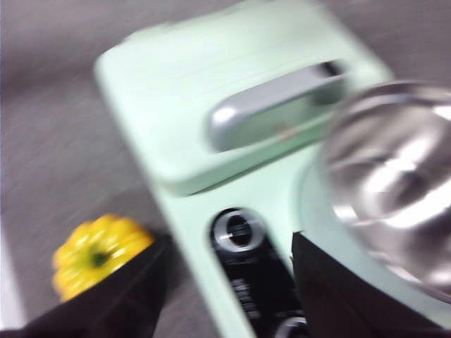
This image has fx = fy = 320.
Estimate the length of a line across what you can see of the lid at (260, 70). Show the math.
Physical size ≈ 25.4 cm
Endpoints: (123, 131), (347, 32)
Size in the image = √((347 − 123)² + (131 − 32)²) = 245 px
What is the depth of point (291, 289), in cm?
24.6
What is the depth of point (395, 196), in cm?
28.2
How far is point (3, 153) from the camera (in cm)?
34.4
